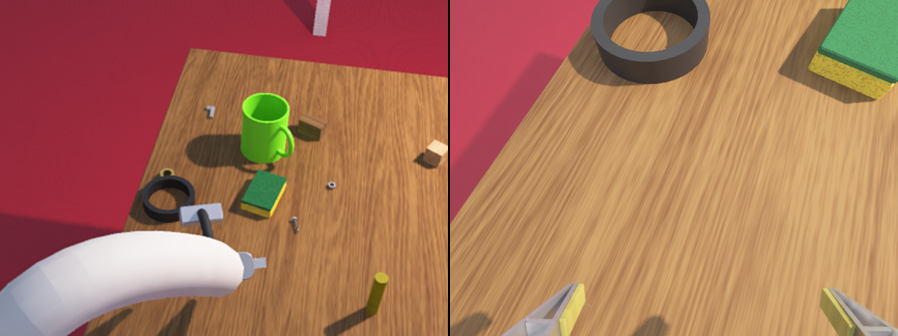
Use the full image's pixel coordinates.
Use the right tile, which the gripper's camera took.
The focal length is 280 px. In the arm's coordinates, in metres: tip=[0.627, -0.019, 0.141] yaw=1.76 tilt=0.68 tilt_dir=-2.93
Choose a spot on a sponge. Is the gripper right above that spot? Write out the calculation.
Sponge: at (861, 48)
Spot straight below the gripper: (695, 292)
Offset right in the picture ≈ 0.121 m
Offset up in the picture ≈ 0.163 m
Picture right, in the arm's axes = (cos(yaw), sin(yaw)) = (cos(1.76), sin(1.76)) = (-0.188, 0.982)
Picture up, in the arm's axes = (-sin(yaw), cos(yaw)) = (-0.982, -0.188)
Move = offset right * picture right + offset up * picture up = 0.121 * (-0.188, 0.982) + 0.163 * (-0.982, -0.188) = (-0.183, 0.088) m
Target = tip + move = (0.627, -0.019) + (-0.183, 0.088) = (0.444, 0.069) m
Distance to move = sqrt((-0.183)^2 + 0.088^2) = 0.203 m
Lined up (within 0.02 m)? 0.203 >= 0.02, so no
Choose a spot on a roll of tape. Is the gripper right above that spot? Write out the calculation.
Roll of tape: at (654, 61)
Spot straight below the gripper: (695, 292)
Offset right in the picture ≈ -0.029 m
Offset up in the picture ≈ 0.153 m
Picture right, in the arm's axes = (cos(yaw), sin(yaw)) = (cos(1.76), sin(1.76)) = (-0.188, 0.982)
Picture up, in the arm's axes = (-sin(yaw), cos(yaw)) = (-0.982, -0.188)
Move = offset right * picture right + offset up * picture up = -0.029 * (-0.188, 0.982) + 0.153 * (-0.982, -0.188) = (-0.145, -0.057) m
Target = tip + move = (0.627, -0.019) + (-0.145, -0.057) = (0.482, -0.076) m
Distance to move = sqrt((-0.145)^2 + (-0.057)^2) = 0.156 m
Lined up (within 0.02 m)? 0.156 >= 0.02, so no
